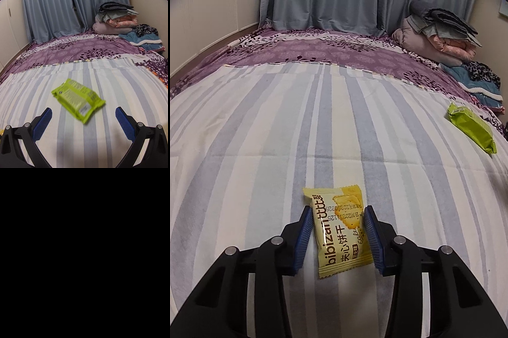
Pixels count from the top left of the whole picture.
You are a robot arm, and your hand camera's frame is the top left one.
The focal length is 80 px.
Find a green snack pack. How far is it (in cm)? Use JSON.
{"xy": [76, 100], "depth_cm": 18.4}
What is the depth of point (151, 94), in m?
0.196
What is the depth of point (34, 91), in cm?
28.9
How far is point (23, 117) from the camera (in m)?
0.199
